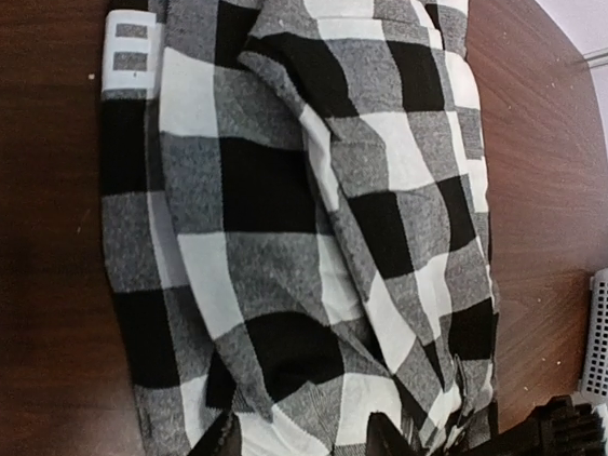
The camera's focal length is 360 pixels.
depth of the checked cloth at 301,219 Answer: 14.5 centimetres.
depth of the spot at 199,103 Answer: 13.0 centimetres.
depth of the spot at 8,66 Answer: 10.4 centimetres.
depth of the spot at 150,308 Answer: 12.4 centimetres.
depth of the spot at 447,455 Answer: 19.4 centimetres.
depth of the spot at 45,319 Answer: 11.0 centimetres.
